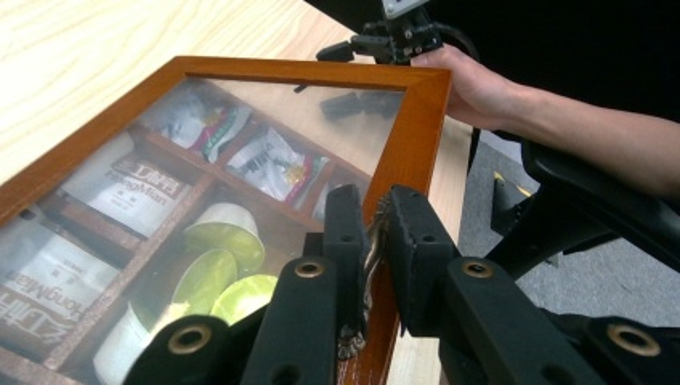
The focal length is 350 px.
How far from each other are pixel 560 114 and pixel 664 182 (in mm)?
140

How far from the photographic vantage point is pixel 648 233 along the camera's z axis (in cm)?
37.3

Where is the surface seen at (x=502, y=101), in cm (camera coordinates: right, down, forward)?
(16.4, -9.2, 35.0)

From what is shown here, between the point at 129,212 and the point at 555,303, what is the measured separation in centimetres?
152.9

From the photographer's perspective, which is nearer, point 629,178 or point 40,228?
point 40,228

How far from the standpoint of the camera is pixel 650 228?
0.371 meters

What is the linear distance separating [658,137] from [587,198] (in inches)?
3.59

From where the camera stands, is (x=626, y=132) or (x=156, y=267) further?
(x=626, y=132)

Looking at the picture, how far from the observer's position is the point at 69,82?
0.272 meters

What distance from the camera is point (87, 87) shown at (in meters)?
0.276

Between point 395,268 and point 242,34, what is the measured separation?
37.7 centimetres

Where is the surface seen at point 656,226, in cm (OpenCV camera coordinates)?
(34.1, 3.7, 37.3)

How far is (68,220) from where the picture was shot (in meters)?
0.181

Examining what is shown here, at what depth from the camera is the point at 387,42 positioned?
1.165 feet

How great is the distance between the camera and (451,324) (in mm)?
75

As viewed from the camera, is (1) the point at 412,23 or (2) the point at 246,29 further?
(2) the point at 246,29

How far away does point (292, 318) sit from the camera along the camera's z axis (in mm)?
59
